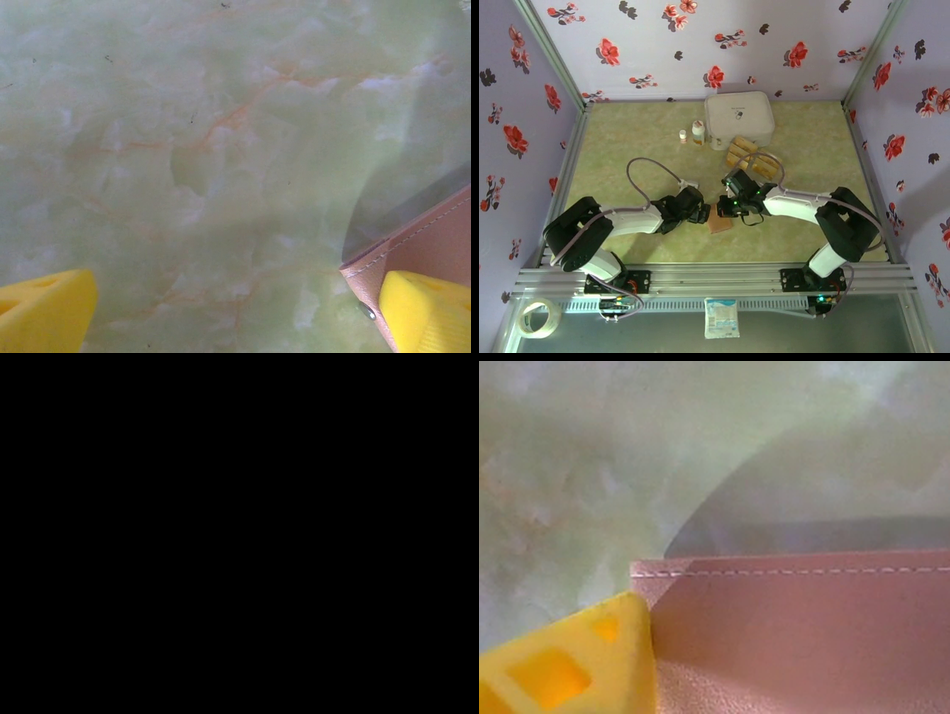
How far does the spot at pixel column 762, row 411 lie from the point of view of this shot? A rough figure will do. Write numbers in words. one hundred twenty-four millimetres
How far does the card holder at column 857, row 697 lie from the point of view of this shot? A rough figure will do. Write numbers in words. one hundred six millimetres
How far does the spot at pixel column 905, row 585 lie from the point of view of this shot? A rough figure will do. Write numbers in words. one hundred three millimetres
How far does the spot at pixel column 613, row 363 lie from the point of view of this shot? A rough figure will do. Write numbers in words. one hundred forty-five millimetres
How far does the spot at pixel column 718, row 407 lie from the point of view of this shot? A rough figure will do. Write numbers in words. one hundred thirty millimetres
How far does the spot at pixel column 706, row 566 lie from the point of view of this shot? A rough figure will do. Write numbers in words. one hundred twenty-three millimetres
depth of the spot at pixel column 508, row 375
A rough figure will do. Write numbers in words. one hundred sixty-five millimetres
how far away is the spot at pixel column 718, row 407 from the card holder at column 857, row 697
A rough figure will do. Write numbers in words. sixty-one millimetres
